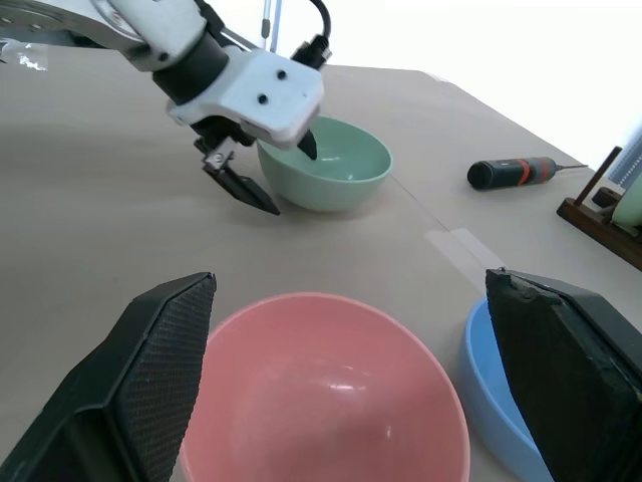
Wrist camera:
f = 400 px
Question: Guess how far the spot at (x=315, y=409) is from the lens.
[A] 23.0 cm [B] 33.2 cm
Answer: A

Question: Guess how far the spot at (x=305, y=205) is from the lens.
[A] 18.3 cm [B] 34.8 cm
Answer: B

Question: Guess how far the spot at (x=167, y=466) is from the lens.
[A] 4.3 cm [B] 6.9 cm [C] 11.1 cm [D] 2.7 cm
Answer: B

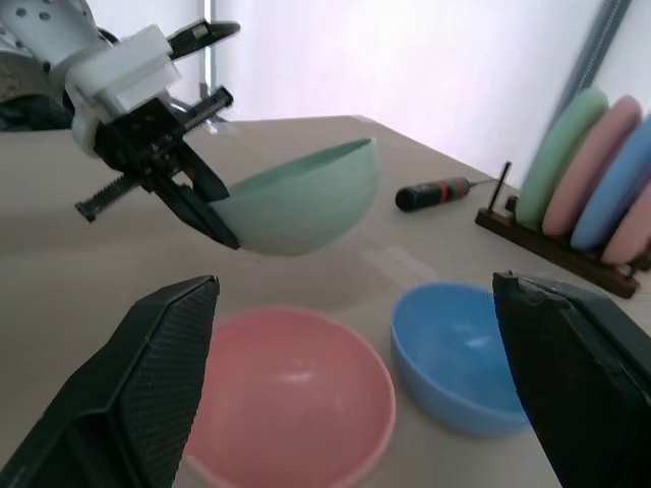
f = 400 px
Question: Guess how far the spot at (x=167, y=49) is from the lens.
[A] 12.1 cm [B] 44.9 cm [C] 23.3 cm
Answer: C

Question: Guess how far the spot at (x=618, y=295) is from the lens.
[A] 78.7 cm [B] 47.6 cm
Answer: B

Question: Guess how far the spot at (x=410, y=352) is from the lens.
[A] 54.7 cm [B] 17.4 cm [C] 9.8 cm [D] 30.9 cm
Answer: D

